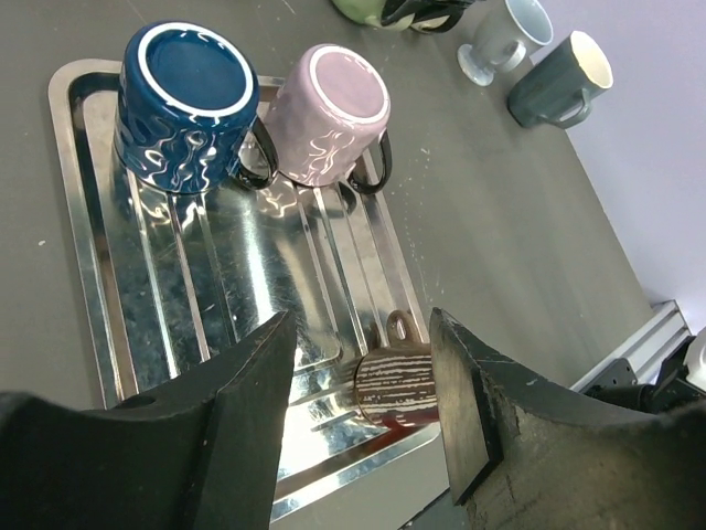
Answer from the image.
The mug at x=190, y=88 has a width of 8.6 cm.
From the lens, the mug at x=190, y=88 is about 26.3 cm away.
